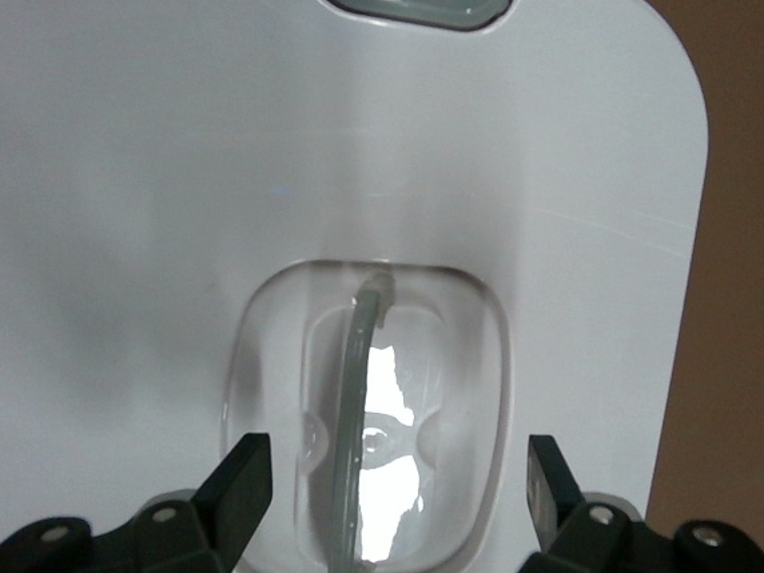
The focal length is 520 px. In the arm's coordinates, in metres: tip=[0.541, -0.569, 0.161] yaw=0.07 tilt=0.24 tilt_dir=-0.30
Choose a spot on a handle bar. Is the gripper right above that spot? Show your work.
Handle bar: pixel (358, 402)
Spot straight below the gripper: (381, 412)
Gap right in the picture ≈ -0.009 m
Gap up in the picture ≈ 0.007 m
Picture right, in the arm's axes = (cos(yaw), sin(yaw)) = (cos(0.07), sin(0.07)) = (0.998, 0.070)
Picture up, in the arm's axes = (-sin(yaw), cos(yaw)) = (-0.070, 0.998)
Move = gap right × picture right + gap up × picture up = -0.009 × (0.998, 0.070) + 0.007 × (-0.070, 0.998) = (-0.009, 0.006) m
Goal = tip + move = (0.541, -0.569) + (-0.009, 0.006) = (0.532, -0.563) m
Length of the move = √((-0.009)² + 0.006²) = 0.011 m
Lined up (within 0.02 m)? 0.011 < 0.02, so yes
